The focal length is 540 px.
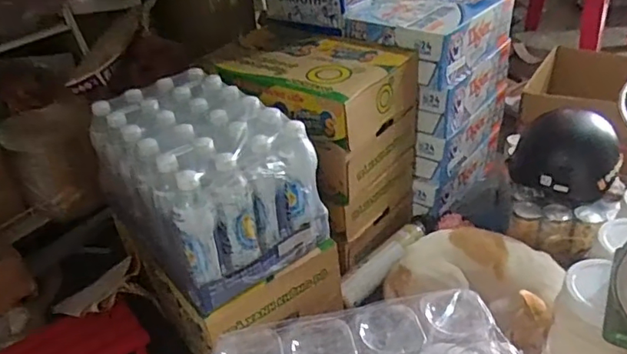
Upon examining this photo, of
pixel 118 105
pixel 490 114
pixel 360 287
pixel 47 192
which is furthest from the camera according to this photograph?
pixel 490 114

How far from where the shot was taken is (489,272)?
104.6 cm

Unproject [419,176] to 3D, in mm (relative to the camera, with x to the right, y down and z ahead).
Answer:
(250, -1, 1277)

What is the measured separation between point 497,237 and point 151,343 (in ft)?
2.355

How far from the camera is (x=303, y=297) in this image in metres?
0.964

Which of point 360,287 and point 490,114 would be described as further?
point 490,114

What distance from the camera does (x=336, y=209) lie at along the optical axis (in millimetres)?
1086

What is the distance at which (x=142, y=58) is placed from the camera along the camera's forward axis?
1.276 meters

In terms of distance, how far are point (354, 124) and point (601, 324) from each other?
53.5 centimetres

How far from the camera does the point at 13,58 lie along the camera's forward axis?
1242mm

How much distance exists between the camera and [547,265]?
102.9cm

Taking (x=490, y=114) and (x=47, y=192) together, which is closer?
(x=47, y=192)

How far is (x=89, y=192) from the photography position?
130.4cm

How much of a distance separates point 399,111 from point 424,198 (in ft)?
0.853

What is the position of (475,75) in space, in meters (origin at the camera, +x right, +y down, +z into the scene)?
(0.373, -0.233, 1.245)

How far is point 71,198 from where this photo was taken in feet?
4.195

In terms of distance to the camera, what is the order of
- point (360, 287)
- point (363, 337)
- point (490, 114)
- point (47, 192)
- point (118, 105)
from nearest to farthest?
point (363, 337), point (118, 105), point (360, 287), point (47, 192), point (490, 114)

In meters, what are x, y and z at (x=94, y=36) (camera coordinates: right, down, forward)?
(-0.553, -0.354, 1.362)

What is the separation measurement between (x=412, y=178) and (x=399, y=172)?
0.062m

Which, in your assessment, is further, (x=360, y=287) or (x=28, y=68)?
(x=28, y=68)

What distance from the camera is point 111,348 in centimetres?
105.1

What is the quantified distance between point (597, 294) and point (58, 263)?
48.96 inches

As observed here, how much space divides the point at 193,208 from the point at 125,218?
1.043ft
